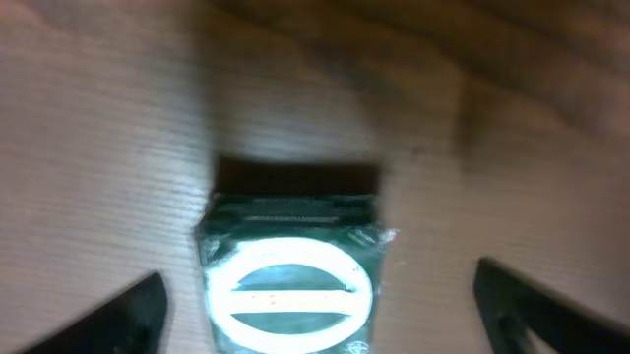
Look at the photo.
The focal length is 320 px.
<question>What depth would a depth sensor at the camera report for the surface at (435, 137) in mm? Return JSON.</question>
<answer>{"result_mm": 115}</answer>
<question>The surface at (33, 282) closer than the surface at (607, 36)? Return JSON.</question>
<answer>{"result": false}</answer>
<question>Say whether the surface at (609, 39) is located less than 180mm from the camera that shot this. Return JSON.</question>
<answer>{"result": true}</answer>
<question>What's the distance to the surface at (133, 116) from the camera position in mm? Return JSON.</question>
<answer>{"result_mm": 110}</answer>
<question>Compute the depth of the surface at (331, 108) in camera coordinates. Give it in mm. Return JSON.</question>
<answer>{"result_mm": 110}</answer>
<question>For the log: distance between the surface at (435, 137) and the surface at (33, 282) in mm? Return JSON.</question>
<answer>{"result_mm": 179}</answer>
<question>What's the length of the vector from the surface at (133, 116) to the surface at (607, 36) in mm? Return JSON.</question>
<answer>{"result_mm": 159}</answer>
